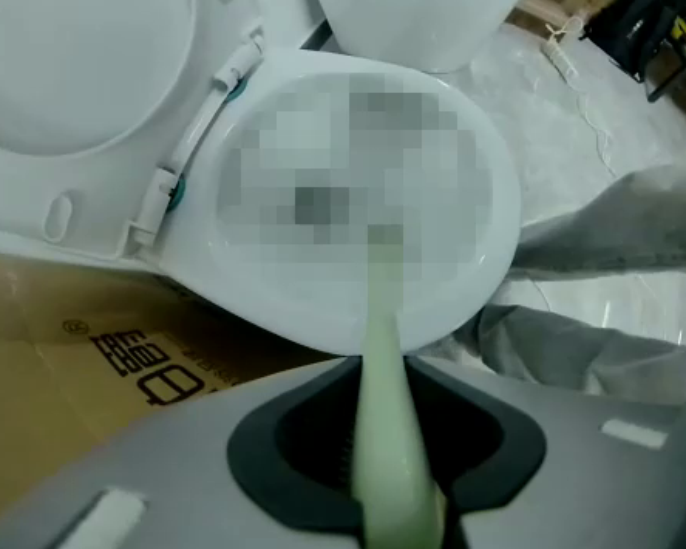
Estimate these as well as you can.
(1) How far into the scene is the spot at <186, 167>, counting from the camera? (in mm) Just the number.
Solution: 254
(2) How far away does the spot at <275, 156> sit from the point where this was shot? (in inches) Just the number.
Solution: 10.9
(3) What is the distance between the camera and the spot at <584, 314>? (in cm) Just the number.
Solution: 48.5
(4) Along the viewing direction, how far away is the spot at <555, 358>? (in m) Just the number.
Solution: 0.247
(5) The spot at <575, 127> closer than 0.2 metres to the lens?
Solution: nope
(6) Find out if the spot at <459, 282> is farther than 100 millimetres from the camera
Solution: yep
